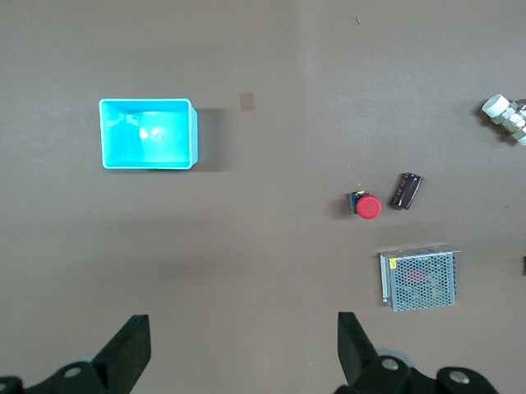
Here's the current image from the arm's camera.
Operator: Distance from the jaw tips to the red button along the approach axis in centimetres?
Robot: 33.8
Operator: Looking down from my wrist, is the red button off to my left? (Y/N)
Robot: N
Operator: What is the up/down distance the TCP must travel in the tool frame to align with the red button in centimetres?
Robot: 2.6 up
